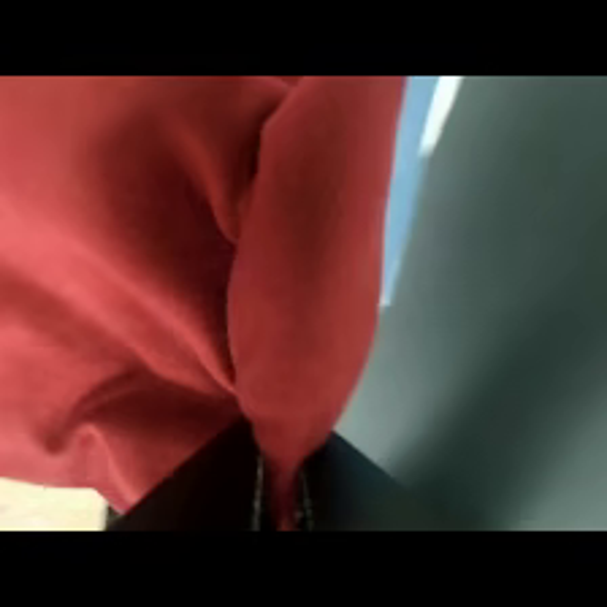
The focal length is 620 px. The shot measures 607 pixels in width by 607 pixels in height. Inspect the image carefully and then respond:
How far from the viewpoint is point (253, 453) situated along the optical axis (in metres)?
0.133

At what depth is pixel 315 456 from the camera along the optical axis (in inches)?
5.26

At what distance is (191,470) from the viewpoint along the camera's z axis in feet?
0.397

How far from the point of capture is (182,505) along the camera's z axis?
0.105 metres

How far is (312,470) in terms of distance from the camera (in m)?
0.131

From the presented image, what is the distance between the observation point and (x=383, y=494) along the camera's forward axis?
11.1 cm

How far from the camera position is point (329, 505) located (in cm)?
11.5
